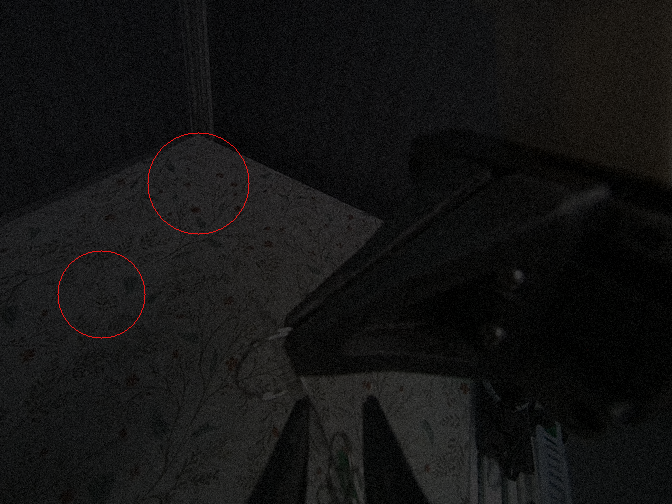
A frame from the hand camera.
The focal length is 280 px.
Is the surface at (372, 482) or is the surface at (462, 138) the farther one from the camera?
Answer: surface at (462, 138)
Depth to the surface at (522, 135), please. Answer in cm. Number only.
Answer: 9.9
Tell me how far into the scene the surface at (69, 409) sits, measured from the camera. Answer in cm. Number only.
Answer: 28.9
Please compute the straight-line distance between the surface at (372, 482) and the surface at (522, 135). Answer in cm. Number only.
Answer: 11.0
